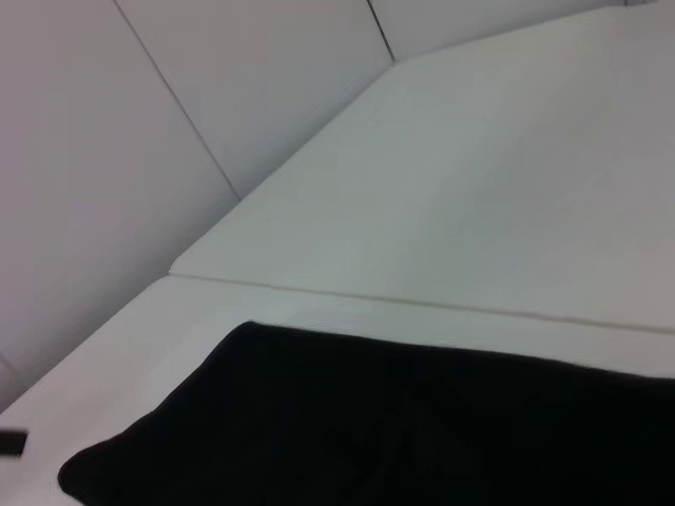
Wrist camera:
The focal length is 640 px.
How much distance separates the camera from the black shirt at (401, 423)?
=> About 16.8 inches.
How much distance separates the camera from pixel (277, 387)?
=> About 20.6 inches.
How much distance separates the camera from pixel (555, 127)?
=> About 26.7 inches.
How much distance separates the camera from pixel (655, 442)?
=> About 13.1 inches.
How much distance separates the camera from pixel (327, 76)?
=> About 42.8 inches.
How much distance separates the camera from pixel (94, 481)?
=> About 20.9 inches.
Give me the depth of pixel (194, 459).
=> About 19.7 inches.
Distance of the black shirt at (401, 423) relative to pixel (94, 481)?
=> About 10.8 inches.
